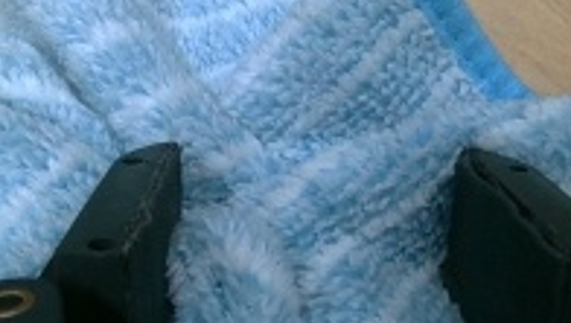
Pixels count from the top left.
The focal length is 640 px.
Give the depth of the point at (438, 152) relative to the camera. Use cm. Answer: 10.0 cm.
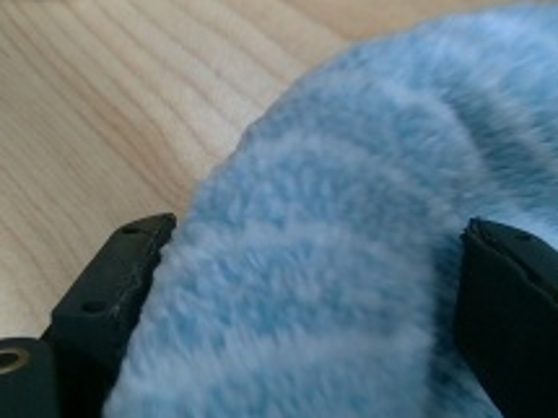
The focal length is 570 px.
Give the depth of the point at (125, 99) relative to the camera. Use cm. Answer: 15.4 cm.
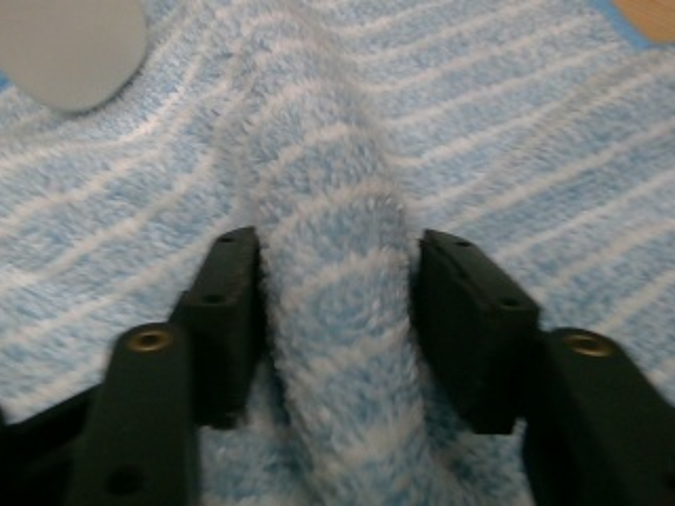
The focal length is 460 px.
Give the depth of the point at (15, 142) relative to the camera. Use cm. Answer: 10.7 cm.
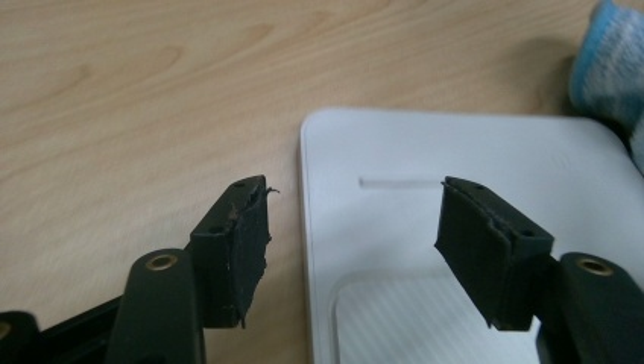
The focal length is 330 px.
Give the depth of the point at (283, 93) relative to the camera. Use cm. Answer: 16.6 cm.
